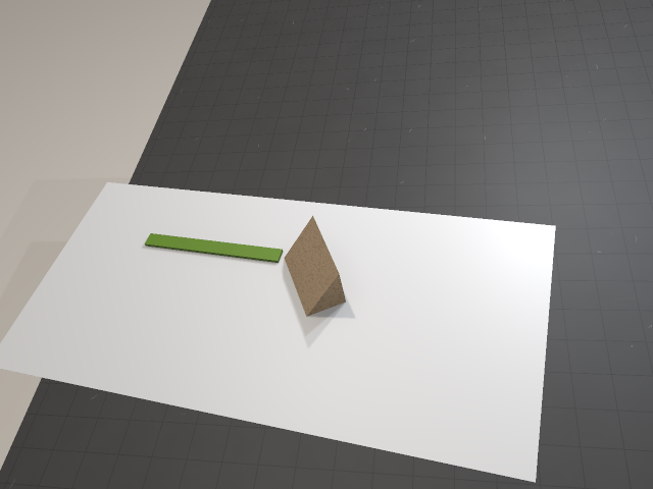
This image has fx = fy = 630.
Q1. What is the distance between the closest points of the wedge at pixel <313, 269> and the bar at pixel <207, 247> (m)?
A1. 0.005

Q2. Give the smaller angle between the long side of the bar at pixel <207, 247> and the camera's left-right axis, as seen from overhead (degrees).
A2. 16

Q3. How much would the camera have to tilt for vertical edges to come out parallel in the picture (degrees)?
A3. 49

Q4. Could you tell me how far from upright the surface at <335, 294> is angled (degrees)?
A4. 0

